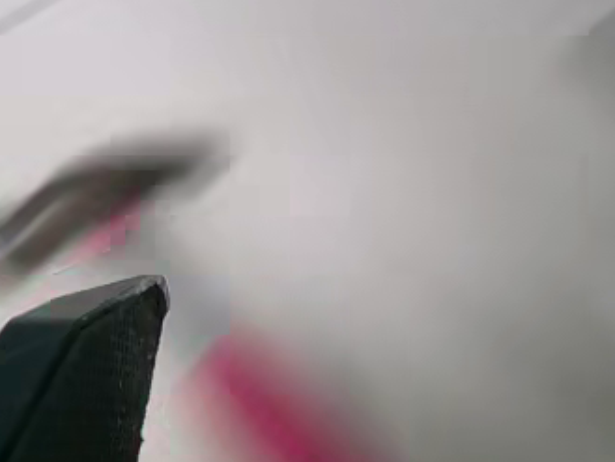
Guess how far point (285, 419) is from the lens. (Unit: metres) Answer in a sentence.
Point (285, 419) is at a depth of 0.179 metres.
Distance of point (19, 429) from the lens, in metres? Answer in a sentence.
The distance from the camera to point (19, 429) is 0.064 metres.
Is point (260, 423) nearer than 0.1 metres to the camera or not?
no
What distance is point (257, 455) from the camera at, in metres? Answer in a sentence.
Point (257, 455) appears at a camera distance of 0.174 metres.
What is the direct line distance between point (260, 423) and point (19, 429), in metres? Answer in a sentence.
The segment joining point (260, 423) and point (19, 429) has a length of 0.120 metres.
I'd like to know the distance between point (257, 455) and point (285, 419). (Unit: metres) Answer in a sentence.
The actual distance between point (257, 455) and point (285, 419) is close to 0.011 metres.
